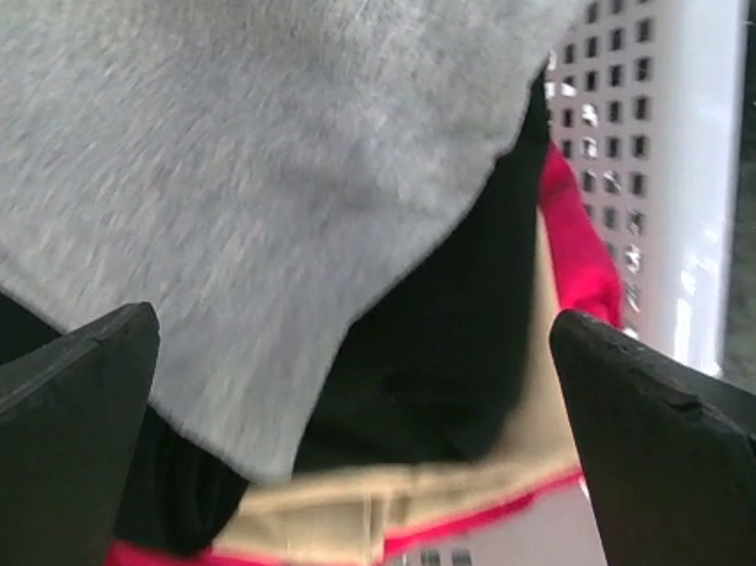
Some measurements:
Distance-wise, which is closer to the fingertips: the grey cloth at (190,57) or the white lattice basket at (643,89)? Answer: The grey cloth
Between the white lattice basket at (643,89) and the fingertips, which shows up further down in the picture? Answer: The fingertips
